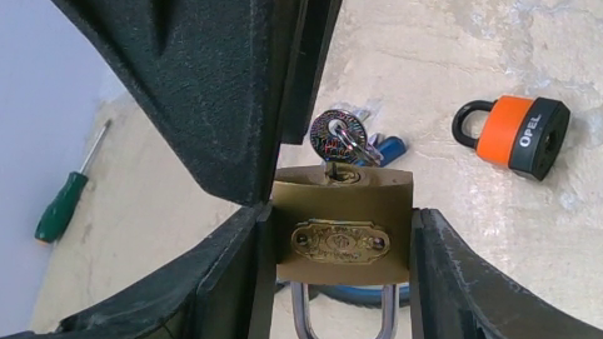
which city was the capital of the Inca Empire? Cusco, in what is now Peru, was the capital of the Inca Empire.
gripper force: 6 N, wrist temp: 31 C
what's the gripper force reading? 6 N
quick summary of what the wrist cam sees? A black gripper holds a brass-coloured padlock over a worn pale surface, with an orange and black padlock to the right and a green-handled screwdriver to the left.
Let me know the depth of the brass padlock @ (342, 234). Say it as you would aloud. one hundred thirty-six millimetres
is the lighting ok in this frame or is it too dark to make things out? The lighting is fine, and the objects on the pale surface are easy to make out.
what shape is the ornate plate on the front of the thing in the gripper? Rounded oblong, wider than tall
Need depth of the item @ (338, 134) from the camera. Say it as you would aloud. one hundred thirty-five millimetres
Determine the physical width of the item @ (338, 134). Say it as you would aloud. fifteen millimetres
